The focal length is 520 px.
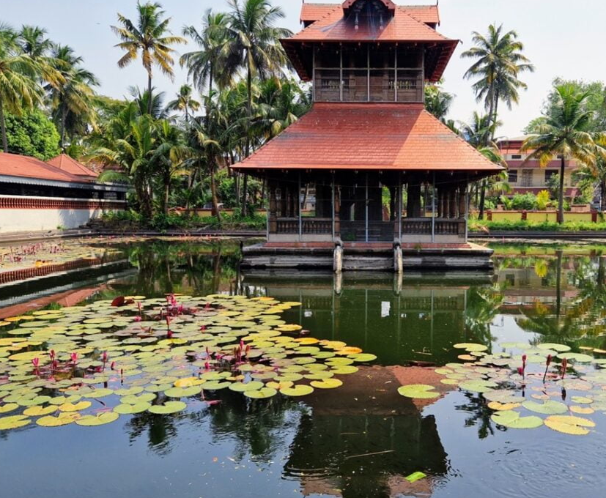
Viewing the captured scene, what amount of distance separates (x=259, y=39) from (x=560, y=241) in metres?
17.6

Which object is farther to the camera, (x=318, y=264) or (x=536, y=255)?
(x=536, y=255)

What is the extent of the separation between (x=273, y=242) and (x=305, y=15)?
27.7 feet

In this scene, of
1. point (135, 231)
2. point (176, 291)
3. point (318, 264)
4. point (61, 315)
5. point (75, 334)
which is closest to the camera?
point (75, 334)

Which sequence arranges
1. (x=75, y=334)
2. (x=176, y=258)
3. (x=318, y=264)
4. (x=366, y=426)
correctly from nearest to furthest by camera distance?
1. (x=366, y=426)
2. (x=75, y=334)
3. (x=318, y=264)
4. (x=176, y=258)

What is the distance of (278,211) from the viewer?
49.9 feet

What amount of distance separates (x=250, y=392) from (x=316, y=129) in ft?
38.0

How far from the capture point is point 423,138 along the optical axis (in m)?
14.7

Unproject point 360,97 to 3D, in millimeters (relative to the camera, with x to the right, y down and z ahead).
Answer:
(1831, -4778, 16101)

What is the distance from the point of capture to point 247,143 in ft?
86.8

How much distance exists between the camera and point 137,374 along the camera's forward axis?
5.23 m

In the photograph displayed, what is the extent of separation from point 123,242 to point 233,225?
612cm

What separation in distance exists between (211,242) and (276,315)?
1645 cm

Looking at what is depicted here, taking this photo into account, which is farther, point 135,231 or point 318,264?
point 135,231

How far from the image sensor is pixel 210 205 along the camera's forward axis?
3416 cm

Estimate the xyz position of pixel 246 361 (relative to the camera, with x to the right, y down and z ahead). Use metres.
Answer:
(-0.60, 1.20, 5.59)

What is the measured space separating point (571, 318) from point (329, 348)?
4198 millimetres

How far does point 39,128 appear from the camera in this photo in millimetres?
32872

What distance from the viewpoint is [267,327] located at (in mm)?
7164

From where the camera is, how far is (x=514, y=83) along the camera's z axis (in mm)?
29999

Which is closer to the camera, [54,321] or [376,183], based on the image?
[54,321]

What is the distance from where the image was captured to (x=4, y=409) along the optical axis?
449 cm

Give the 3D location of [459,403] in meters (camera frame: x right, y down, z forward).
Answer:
(1.39, 1.37, 4.55)
